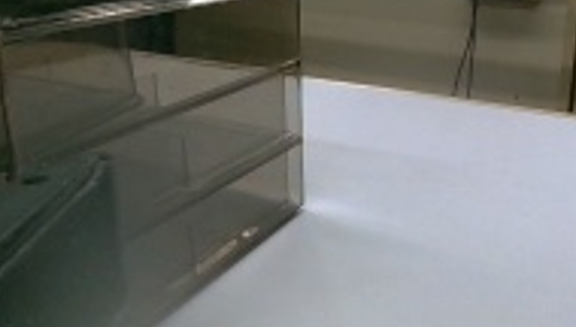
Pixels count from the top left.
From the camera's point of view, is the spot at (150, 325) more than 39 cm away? no
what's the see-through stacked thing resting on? a white tabletop
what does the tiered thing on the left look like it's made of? it looks like tinted, see-through plastic.
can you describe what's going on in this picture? a smoky, see-through unit with stacked tiers stands on a pale white surface, taking up much of the left side. a dark grey-green piece pokes in at the lower left, probably part of the gripper. the background is a plain beige area with a couple of dark cords hanging down at the upper right.
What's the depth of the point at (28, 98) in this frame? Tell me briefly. 21.2 cm or so.
